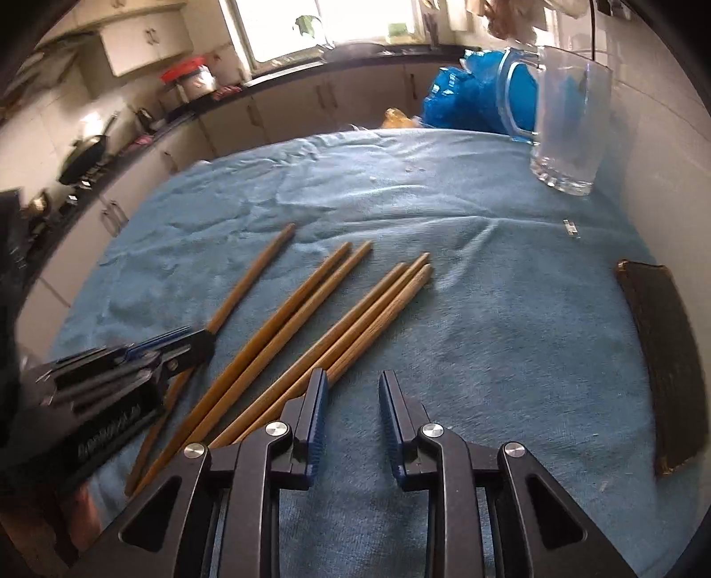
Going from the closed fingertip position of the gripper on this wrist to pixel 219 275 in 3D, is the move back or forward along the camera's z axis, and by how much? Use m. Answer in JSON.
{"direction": "forward", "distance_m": 0.023}

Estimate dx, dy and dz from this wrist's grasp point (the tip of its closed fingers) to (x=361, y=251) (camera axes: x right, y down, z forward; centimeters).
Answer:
(0.5, -6.5, 0.8)

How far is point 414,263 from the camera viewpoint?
12.6cm

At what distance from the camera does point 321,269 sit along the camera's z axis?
133mm

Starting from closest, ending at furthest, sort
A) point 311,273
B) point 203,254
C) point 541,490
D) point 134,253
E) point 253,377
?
point 541,490
point 253,377
point 311,273
point 203,254
point 134,253

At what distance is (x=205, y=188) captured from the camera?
0.827 ft

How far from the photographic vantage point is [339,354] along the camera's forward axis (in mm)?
107

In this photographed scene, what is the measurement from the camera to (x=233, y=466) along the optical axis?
60 mm

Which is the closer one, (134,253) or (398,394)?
(398,394)

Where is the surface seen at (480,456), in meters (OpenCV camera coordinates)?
(0.038, 0.043, 0.064)

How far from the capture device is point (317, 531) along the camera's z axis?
69 mm

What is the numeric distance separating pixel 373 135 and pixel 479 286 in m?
0.21

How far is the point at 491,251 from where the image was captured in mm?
125

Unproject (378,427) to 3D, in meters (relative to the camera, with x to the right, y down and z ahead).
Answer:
(0.010, 0.042, 0.090)

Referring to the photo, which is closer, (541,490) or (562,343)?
(541,490)

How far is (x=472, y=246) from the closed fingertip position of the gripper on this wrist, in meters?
0.09

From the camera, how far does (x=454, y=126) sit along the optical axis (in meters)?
0.45

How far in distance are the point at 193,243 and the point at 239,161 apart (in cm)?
15.9

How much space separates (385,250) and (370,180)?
77 mm

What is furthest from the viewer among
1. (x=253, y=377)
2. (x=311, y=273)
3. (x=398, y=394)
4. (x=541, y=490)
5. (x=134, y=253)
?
(x=134, y=253)

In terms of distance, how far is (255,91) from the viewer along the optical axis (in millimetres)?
945

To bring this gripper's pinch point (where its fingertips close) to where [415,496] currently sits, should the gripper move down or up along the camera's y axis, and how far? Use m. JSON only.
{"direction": "down", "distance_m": 0.026}

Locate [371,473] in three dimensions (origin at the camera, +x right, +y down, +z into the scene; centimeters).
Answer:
(0.7, 5.6, 8.0)

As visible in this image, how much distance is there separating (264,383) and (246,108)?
4.764 feet

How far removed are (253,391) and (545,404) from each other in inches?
4.65

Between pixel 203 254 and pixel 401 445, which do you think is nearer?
pixel 401 445

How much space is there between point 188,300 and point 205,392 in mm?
63
